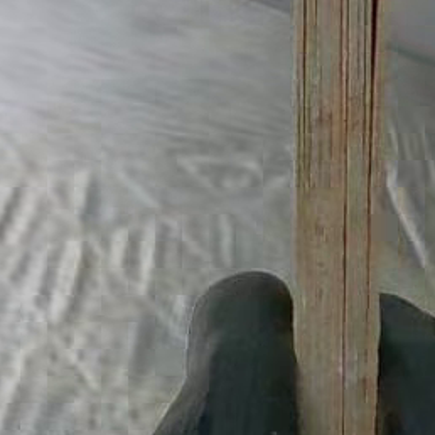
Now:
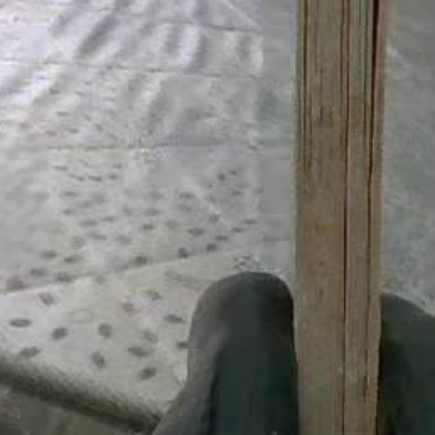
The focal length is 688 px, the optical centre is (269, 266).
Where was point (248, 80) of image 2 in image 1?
[131, 308]
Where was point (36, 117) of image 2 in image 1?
out of view
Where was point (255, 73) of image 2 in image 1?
[141, 292]
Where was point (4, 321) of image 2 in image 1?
out of view
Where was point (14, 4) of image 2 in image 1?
out of view
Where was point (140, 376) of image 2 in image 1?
out of view
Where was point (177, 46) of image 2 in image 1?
[54, 284]
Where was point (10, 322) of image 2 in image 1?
out of view
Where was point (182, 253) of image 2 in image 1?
out of view
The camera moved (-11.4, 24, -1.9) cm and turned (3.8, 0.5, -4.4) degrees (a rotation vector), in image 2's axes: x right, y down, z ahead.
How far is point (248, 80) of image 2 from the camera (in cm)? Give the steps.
Match in image 1: (131, 308)
Lens distortion: small
With the camera's turn undone = (131, 308) rotated by (-3.8, -0.5, 4.4) degrees = (119, 343)
Disparity in y = 343 - 80 = 263 px
Pixels from centre = 343 - 266 = 77 px
Depth = (focal length * move down - pixels from centre * move ahead) / disparity = (688 * 24 - 77 * (-1.9)) / 263 = (16512 - (-146.3)) / 263 = 16658.3 / 263 = 63.3 cm
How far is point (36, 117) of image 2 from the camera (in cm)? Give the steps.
Match in image 1: out of view, so can't triangulate
Depth by eye: about 42.8 cm
